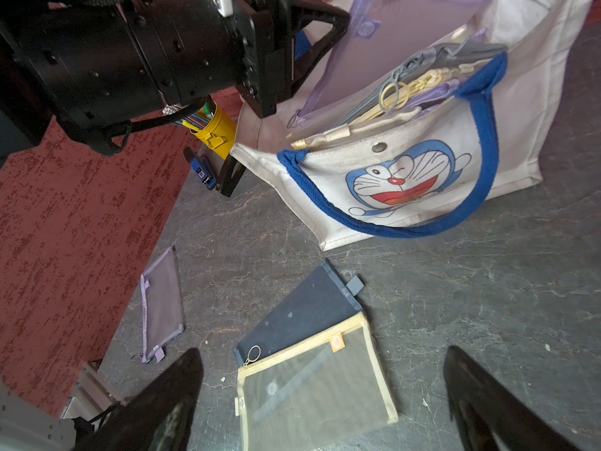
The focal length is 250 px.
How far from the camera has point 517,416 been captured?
0.06 meters

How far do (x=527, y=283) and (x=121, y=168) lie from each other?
90.2 cm

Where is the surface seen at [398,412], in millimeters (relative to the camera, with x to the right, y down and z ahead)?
(118, 208, 298)

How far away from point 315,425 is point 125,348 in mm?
513

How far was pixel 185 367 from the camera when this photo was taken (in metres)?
0.09

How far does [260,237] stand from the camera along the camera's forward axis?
0.54m

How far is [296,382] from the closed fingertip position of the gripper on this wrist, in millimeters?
326

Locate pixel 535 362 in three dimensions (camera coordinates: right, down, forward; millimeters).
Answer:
(245, 133, 249)

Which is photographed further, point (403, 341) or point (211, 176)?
point (211, 176)

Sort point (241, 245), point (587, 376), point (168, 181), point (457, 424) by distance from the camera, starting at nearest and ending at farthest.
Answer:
point (457, 424) < point (587, 376) < point (241, 245) < point (168, 181)

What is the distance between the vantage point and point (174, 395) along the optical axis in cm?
8.3

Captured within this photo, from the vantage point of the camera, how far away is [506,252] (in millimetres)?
297

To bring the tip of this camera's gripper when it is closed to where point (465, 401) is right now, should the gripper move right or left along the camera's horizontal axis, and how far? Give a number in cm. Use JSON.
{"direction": "right", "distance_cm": 4.7}

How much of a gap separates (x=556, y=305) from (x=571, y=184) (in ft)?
0.47

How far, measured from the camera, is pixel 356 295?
1.248 feet

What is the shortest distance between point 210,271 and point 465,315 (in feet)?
1.58

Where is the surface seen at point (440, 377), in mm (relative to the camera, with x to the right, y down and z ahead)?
(164, 166, 289)

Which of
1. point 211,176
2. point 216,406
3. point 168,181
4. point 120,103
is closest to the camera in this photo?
point 120,103

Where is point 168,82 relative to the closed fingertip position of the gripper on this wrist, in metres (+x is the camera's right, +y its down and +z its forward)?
(-0.090, -0.134, 0.069)

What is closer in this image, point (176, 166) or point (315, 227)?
point (315, 227)

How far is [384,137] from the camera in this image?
0.622 feet

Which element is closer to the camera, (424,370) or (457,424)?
(457,424)

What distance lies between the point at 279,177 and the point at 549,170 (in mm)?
346

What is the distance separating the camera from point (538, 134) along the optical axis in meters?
0.26

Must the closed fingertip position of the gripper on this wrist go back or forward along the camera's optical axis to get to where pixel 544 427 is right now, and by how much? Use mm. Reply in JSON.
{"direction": "back", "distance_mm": 38}

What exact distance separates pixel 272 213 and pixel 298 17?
1.290 ft

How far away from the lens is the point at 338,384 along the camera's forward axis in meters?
0.34
